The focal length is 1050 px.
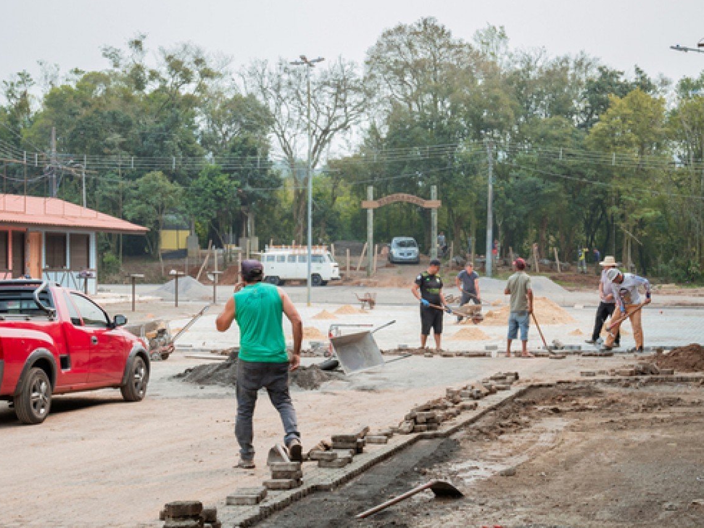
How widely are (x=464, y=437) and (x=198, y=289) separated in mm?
44424

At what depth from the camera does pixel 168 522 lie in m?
6.53

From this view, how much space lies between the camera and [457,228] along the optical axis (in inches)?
2944

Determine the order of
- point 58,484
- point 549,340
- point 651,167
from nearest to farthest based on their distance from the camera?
point 58,484
point 549,340
point 651,167

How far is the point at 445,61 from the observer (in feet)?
250

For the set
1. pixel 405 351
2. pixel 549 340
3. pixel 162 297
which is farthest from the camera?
pixel 162 297

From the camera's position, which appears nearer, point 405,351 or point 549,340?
point 405,351

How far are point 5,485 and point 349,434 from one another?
10.3ft

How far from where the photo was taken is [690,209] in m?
65.6

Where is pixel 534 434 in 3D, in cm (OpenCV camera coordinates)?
(210, 197, 1211)

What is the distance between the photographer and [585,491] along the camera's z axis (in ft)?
28.6

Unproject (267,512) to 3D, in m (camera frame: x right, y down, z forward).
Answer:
(-0.61, 1.80, 7.57)

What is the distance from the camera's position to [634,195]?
67.8m

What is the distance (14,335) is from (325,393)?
5.46 metres

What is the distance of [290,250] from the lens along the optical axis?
61.4 meters

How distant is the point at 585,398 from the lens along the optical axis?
15.5 metres

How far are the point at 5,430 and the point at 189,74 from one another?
69988 millimetres

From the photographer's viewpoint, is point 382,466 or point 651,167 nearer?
point 382,466

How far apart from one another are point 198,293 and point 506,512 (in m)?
46.3

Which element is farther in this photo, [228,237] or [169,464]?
[228,237]

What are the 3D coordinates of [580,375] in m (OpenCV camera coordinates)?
(3.93, 1.91, 18.08)

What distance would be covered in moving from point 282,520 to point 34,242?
127 feet

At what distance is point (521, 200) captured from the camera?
2796 inches
